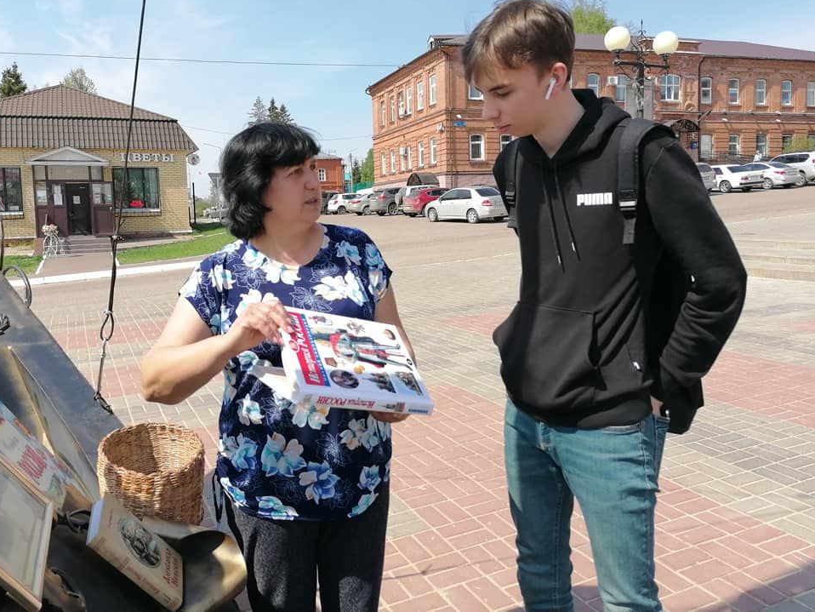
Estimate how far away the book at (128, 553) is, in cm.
164.7
